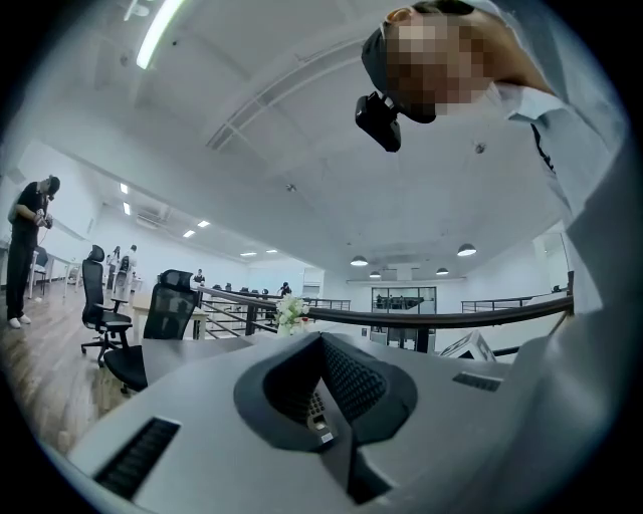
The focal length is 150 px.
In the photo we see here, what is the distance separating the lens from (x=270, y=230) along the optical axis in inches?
137.42

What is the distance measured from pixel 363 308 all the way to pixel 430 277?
328.6cm

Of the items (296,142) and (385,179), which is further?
(385,179)

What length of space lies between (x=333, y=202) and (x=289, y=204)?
116.7 centimetres

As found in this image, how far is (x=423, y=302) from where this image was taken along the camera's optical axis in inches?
226.04

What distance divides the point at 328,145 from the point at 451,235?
536.8 centimetres

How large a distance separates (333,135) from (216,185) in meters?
2.240

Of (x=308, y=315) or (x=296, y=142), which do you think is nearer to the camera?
(x=308, y=315)

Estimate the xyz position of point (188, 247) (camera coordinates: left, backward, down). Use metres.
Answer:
(4.889, -4.475, -0.382)

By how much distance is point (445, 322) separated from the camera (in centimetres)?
62.7

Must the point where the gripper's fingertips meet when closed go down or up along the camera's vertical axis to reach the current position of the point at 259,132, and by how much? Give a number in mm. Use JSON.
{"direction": "up", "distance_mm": 2183}

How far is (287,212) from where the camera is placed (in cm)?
383.5

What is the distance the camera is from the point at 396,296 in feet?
19.677

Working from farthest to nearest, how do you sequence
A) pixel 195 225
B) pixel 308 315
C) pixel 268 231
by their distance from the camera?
1. pixel 195 225
2. pixel 268 231
3. pixel 308 315

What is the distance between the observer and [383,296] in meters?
6.081

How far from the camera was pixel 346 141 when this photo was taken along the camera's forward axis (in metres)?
2.203

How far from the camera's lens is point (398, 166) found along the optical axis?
2.570 m

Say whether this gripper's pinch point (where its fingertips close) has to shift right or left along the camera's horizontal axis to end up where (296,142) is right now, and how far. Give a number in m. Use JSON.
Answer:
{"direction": "left", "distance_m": 0.453}

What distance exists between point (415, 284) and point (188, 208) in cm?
770.1

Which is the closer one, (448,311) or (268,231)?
(268,231)

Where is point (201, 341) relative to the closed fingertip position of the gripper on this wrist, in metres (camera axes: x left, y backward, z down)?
(0.699, -0.555, 0.429)

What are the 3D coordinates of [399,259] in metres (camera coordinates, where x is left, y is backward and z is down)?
(-3.336, -6.133, 0.072)

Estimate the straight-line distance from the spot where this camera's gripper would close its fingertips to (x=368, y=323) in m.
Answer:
0.840

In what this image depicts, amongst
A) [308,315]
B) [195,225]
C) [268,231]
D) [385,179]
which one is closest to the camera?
[308,315]

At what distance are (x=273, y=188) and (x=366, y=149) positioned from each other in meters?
2.234

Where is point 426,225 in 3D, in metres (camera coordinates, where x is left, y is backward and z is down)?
(-3.475, -4.414, -1.086)

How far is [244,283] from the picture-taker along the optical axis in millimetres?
5949
